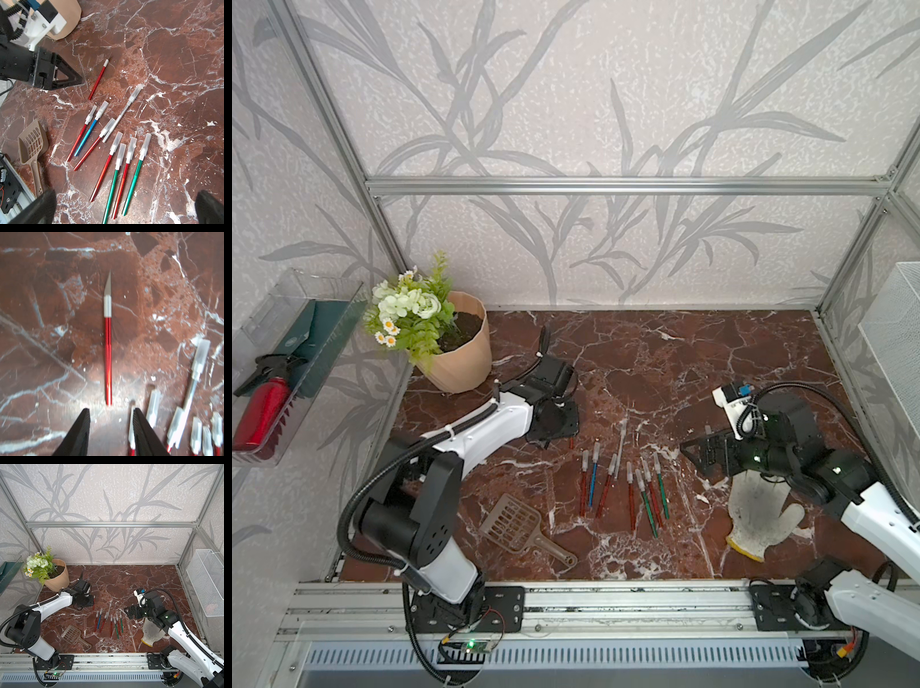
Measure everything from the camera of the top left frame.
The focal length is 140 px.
Are the gripper fingertips closer than 29 centimetres to the capped knives at (134,181)?
Yep

